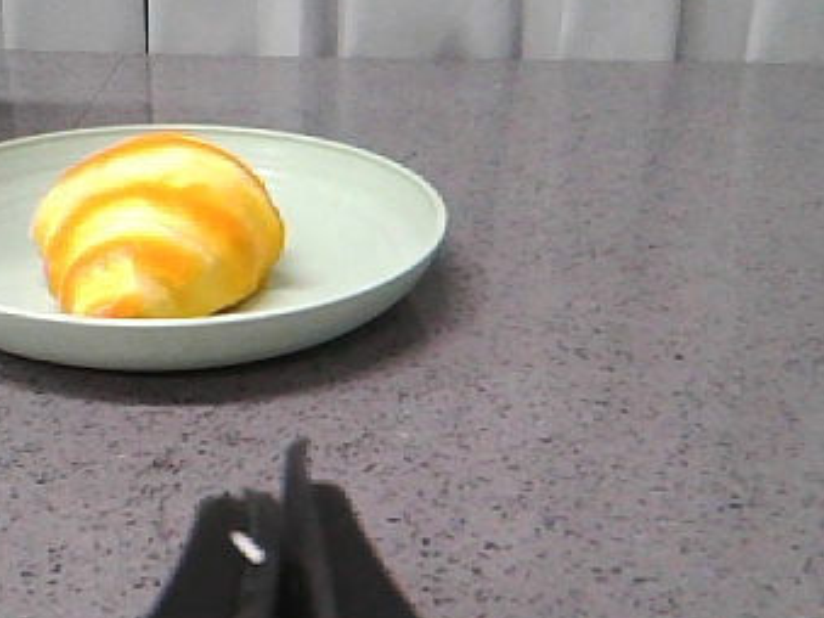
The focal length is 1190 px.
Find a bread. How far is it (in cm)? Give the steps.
Pixel: (159, 225)
Opposite edges: (32, 225), (283, 225)
Apparent size = 283 − 32 = 251 px
True size ≈ 8.2 cm
Depth = focal length × true size / apparent size = 1190 × 8.2 / 251 = 38.9 cm
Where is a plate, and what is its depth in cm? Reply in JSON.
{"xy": [365, 222], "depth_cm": 45.2}
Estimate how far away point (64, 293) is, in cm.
36.0
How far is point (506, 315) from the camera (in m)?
0.40
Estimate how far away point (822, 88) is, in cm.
69.1
